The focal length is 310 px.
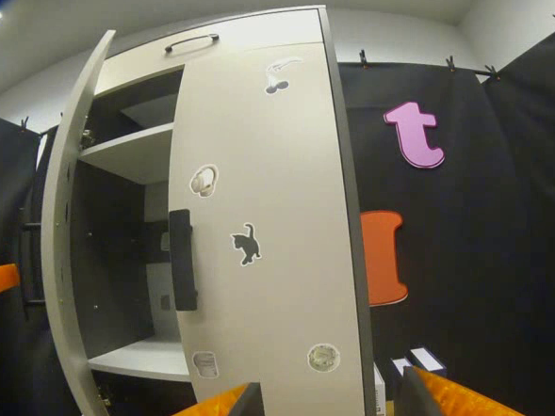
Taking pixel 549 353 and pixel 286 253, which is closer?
pixel 286 253

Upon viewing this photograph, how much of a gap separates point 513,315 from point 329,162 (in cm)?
87.8

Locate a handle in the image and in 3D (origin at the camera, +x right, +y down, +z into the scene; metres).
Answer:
(191, 41), at (-0.192, -0.402, 0.532)

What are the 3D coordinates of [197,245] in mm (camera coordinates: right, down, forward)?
(-112, 55, 405)

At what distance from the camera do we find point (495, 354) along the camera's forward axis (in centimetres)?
68.4

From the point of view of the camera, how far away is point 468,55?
1.100 meters

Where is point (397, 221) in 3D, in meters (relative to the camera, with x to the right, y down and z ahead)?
(0.359, 0.041, 0.857)

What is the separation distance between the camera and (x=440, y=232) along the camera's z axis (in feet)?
2.731

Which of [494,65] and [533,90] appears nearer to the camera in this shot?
[533,90]

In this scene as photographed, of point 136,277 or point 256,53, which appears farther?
point 136,277

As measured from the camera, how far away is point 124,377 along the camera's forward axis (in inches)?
20.24

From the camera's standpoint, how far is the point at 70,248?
1.549 ft

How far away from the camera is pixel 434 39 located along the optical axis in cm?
119.0

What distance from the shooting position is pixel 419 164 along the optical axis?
903 millimetres

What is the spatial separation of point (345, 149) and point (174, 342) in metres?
0.608

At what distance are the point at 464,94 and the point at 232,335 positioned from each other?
1.217 m

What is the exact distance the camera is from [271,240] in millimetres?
393

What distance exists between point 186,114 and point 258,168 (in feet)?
0.581
